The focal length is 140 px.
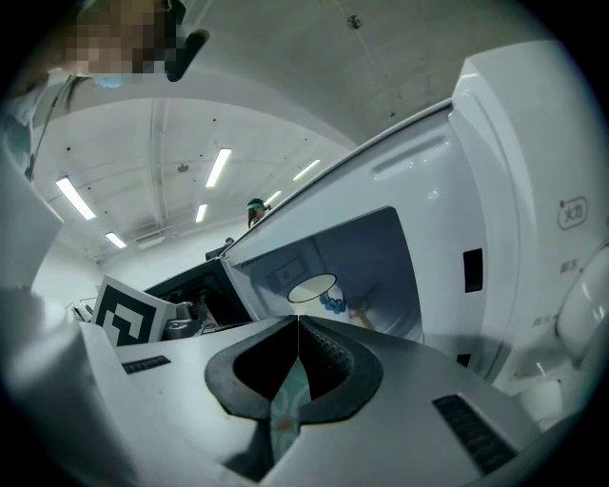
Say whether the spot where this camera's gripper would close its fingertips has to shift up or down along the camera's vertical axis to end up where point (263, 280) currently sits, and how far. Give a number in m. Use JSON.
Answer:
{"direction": "down", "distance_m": 0.031}

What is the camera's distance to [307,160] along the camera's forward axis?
4.58 m

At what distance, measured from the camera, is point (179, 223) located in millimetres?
3861

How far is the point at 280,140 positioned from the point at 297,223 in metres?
4.31

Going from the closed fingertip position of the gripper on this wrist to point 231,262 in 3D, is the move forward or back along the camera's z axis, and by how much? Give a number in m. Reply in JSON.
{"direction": "forward", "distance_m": 0.141}

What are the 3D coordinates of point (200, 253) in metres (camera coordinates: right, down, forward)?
(-3.506, 0.356, 4.233)

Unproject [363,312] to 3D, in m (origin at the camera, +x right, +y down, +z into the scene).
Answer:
(0.111, 0.129, 0.240)

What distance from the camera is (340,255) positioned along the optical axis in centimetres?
39.7

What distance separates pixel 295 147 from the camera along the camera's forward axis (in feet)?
12.97

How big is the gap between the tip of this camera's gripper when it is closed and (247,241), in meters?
0.10

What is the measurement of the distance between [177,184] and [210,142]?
147.6 cm

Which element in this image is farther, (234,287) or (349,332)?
(234,287)

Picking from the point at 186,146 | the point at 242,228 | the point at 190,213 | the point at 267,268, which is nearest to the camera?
the point at 267,268

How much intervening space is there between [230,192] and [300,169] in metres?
2.53

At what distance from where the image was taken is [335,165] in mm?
71

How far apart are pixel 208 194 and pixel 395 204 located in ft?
17.09

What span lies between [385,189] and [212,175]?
328.5 cm

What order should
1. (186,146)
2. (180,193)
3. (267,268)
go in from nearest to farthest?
(267,268), (186,146), (180,193)

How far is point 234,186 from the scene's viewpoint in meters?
4.28

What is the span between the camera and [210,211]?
178.74 inches

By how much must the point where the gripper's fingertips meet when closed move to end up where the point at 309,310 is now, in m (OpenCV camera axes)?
(0.014, 0.031, 0.061)

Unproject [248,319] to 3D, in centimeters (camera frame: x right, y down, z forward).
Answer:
(-11.5, 15.9, 26.9)

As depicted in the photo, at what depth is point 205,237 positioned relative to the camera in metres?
4.46

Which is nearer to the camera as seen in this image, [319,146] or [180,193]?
[180,193]

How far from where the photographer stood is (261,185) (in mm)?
4852

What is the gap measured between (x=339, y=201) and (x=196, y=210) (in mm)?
5485
